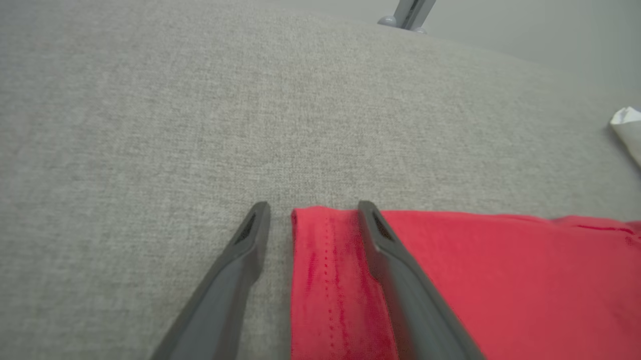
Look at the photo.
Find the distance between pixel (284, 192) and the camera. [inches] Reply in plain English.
The z-distance from the camera to pixel (284, 192) is 4.1 inches.

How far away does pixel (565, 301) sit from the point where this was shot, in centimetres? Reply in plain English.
Seen from the camera, pixel (565, 301) lies at a depth of 10.1 centimetres.

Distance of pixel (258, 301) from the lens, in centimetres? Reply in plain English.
From the viewpoint of this photo, pixel (258, 301) is 8.2 centimetres away.

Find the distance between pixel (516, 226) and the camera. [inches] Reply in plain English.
Pixel (516, 226) has a depth from the camera of 4.5 inches.

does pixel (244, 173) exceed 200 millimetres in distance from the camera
No.

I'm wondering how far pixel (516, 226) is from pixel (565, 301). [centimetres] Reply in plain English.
Pixel (516, 226) lies at a distance from pixel (565, 301) of about 3.6 centimetres.

